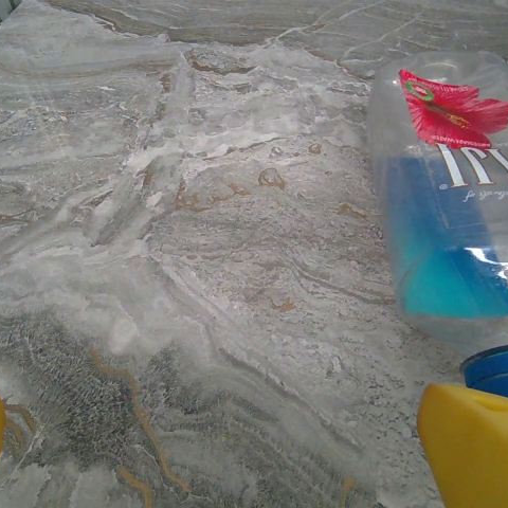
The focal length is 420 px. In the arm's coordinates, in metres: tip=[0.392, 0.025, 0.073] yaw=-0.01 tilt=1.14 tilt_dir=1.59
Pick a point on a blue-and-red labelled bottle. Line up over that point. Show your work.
Blue-and-red labelled bottle: at (452, 115)
Where the gripper would land: (215, 468)
Error right in the image: about 0.095 m
Error up in the image: about 0.111 m
Image right, in the arm's axes = (cos(yaw), sin(yaw)) = (cos(-0.01), sin(-0.01)) = (1.000, -0.010)
Image up, in the arm's axes = (-sin(yaw), cos(yaw)) = (0.010, 1.000)
Move = error right * image right + error up * image up = 0.095 * (1.000, -0.010) + 0.111 * (0.010, 1.000) = (0.096, 0.110) m
Target = tip + move = (0.392, 0.025) + (0.096, 0.110) = (0.488, 0.135) m
Length of the move = sqrt(0.096^2 + 0.110^2) = 0.146 m
Lined up before moving (within 0.02 m)? 0.146 >= 0.02, so no
